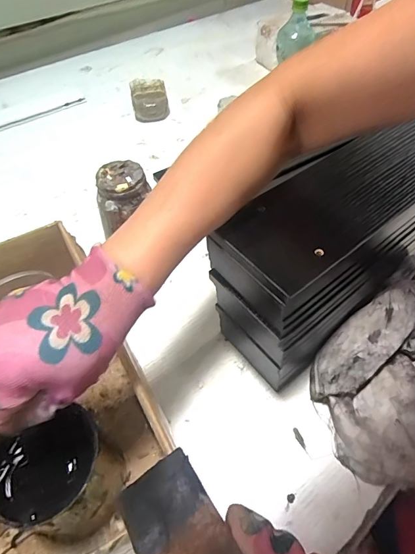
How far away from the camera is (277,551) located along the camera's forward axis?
21.6 centimetres

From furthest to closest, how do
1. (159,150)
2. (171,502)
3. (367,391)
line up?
(159,150)
(367,391)
(171,502)

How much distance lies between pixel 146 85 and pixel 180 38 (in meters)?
0.477

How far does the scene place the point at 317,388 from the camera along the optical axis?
41.3 centimetres

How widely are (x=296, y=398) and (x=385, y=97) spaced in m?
0.313

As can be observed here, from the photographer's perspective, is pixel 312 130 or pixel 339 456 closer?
pixel 312 130

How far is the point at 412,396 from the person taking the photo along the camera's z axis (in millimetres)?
402

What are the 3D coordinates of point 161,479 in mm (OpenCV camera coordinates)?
(-26, 118, 235)

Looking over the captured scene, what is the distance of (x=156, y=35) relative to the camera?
1176 mm

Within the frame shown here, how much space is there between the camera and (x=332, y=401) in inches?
15.52

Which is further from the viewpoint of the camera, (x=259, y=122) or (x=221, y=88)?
(x=221, y=88)

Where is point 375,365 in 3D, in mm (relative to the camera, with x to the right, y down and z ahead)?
(178, 91, 399)

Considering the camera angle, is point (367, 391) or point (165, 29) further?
point (165, 29)

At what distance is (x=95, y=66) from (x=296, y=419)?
1.031 m

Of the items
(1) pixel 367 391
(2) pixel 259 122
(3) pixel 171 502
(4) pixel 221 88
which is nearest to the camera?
(3) pixel 171 502

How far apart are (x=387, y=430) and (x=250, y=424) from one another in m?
0.135

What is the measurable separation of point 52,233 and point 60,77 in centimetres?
75.5

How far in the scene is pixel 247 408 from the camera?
42.5 centimetres

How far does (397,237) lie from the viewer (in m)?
0.433

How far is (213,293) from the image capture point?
49.1 cm

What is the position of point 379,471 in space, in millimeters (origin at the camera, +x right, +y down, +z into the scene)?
(163, 181, 366)

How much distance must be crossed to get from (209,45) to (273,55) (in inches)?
11.22

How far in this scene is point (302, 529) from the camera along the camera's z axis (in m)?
0.357
